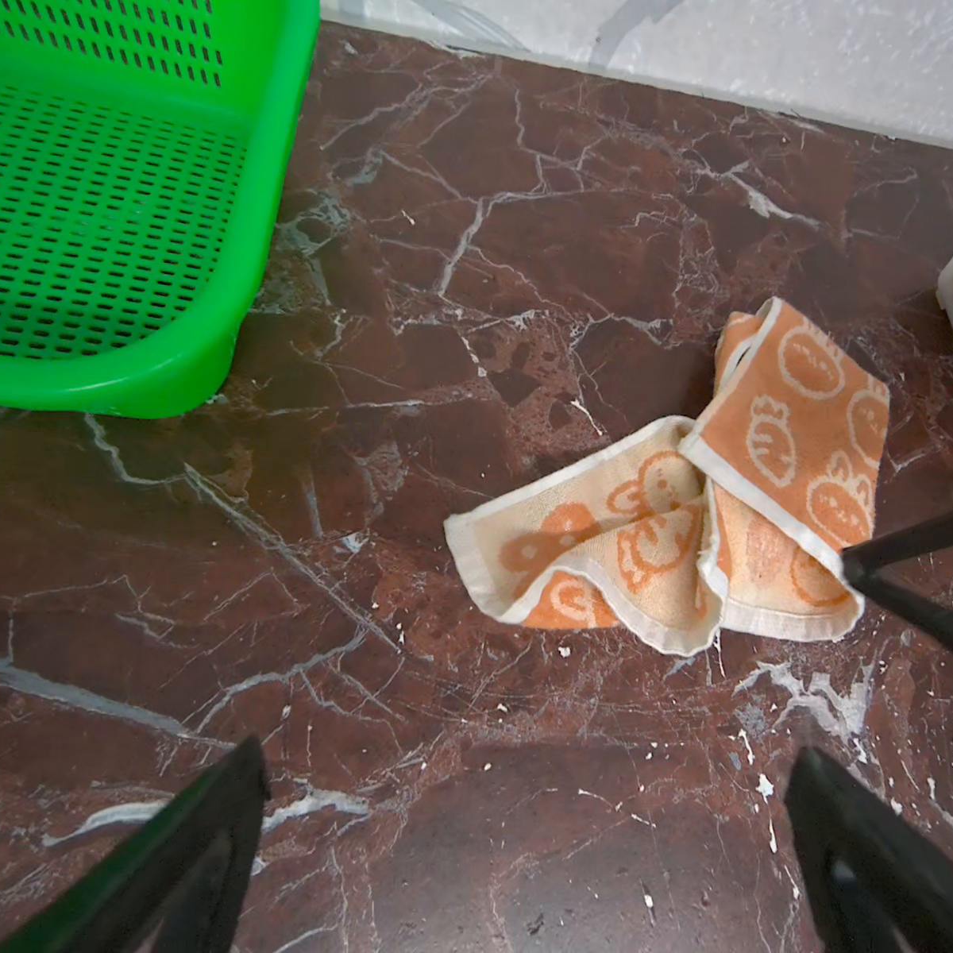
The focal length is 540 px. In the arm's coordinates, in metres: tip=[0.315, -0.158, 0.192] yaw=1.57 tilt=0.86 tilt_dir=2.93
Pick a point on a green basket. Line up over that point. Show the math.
Green basket: at (26, 163)
Going straight down, the gripper lands at: (430, 729)
Gap right in the picture: about -0.238 m
Gap up in the picture: about 0.273 m
Picture right, in the arm's axes = (cos(yaw), sin(yaw)) = (cos(1.57), sin(1.57)) = (0.001, 1.000)
Picture up, in the arm's axes = (-sin(yaw), cos(yaw)) = (-1.000, 0.001)
Move = gap right * picture right + gap up * picture up = -0.238 * (0.001, 1.000) + 0.273 * (-1.000, 0.001) = (-0.273, -0.238) m
Goal = tip + move = (0.315, -0.158) + (-0.273, -0.238) = (0.042, -0.396) m
Distance to move = sqrt((-0.273)^2 + (-0.238)^2) = 0.362 m
Lined up to begin with (within 0.02 m)? 0.362 >= 0.02, so no
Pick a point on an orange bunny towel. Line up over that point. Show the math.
Orange bunny towel: at (693, 530)
Going straight down, the gripper lands at: (430, 729)
Gap right in the picture: about 0.142 m
Gap up in the picture: about 0.096 m
Picture right, in the arm's axes = (cos(yaw), sin(yaw)) = (cos(1.57), sin(1.57)) = (0.001, 1.000)
Picture up, in the arm's axes = (-sin(yaw), cos(yaw)) = (-1.000, 0.001)
Move = gap right * picture right + gap up * picture up = 0.142 * (0.001, 1.000) + 0.096 * (-1.000, 0.001) = (-0.096, 0.142) m
Goal = tip + move = (0.315, -0.158) + (-0.096, 0.142) = (0.219, -0.016) m
Distance to move = sqrt((-0.096)^2 + 0.142^2) = 0.171 m
Lined up to begin with (within 0.02 m)? 0.171 >= 0.02, so no
